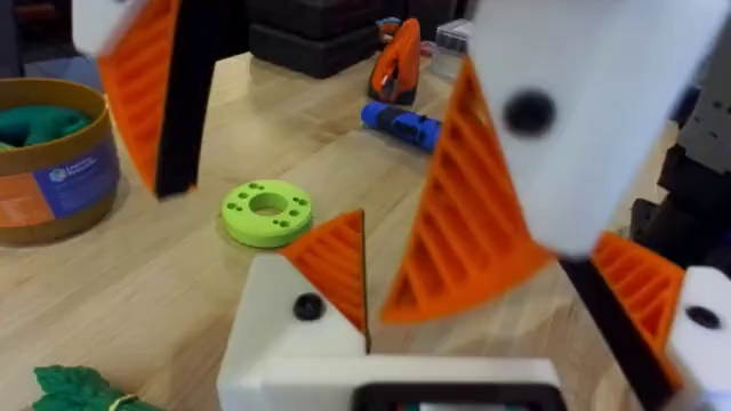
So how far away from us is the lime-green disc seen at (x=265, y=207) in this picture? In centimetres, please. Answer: 43.6
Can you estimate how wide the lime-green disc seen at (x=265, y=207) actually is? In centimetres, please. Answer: 8.4
